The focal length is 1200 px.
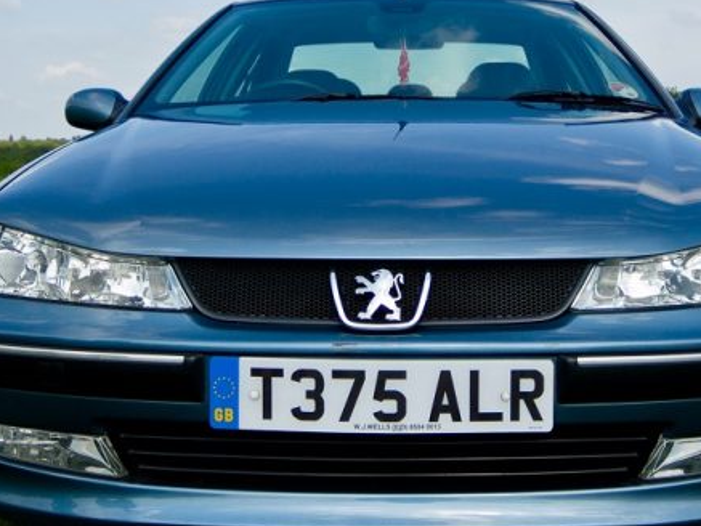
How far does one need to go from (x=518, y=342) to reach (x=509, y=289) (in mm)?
93

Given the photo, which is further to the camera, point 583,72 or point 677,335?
point 583,72

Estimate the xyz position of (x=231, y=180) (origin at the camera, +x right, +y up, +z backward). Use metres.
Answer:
(-0.21, 0.15, -2.13)

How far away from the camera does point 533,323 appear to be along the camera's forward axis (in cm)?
189

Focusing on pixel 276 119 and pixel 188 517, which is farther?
pixel 276 119

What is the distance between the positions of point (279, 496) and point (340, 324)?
0.30m

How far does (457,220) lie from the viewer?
1945 millimetres

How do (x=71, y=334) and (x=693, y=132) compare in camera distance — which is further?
(x=693, y=132)

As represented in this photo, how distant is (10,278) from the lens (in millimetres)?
2092

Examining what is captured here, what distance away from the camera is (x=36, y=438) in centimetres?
207

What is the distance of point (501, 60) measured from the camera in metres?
3.16

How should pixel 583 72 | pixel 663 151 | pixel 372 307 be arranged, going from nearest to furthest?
pixel 372 307 < pixel 663 151 < pixel 583 72

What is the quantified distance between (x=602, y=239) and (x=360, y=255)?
0.40 m

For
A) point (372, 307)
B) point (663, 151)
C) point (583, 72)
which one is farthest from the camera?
point (583, 72)

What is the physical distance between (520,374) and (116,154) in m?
0.99

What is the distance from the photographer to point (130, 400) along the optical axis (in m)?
1.95

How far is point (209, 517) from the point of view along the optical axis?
195 cm

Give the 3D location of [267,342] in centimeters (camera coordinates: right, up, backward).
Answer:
(-13, -12, -188)

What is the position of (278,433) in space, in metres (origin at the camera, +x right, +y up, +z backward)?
(-0.11, -0.27, -1.91)

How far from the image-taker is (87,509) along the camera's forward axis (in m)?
2.03

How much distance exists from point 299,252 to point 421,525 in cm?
47

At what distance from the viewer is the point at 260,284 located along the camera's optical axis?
1929 mm

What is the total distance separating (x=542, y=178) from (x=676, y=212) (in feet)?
0.78
